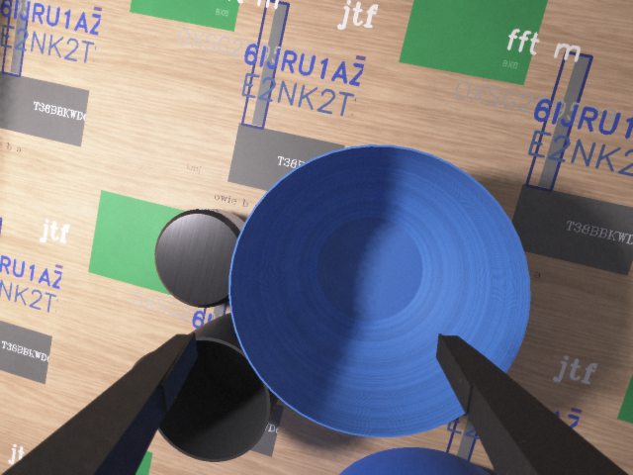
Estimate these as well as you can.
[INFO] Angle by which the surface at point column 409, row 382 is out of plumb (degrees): 23 degrees
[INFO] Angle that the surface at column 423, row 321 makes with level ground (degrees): 48 degrees
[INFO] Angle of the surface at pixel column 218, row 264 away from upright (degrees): 90 degrees
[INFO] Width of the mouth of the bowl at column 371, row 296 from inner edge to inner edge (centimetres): 18.1 centimetres
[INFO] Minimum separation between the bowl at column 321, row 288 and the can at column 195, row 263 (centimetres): 2.3 centimetres
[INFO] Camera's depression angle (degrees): 81 degrees
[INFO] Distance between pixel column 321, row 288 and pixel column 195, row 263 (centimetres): 11.1 centimetres
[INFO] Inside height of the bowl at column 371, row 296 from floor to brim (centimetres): 9.4 centimetres
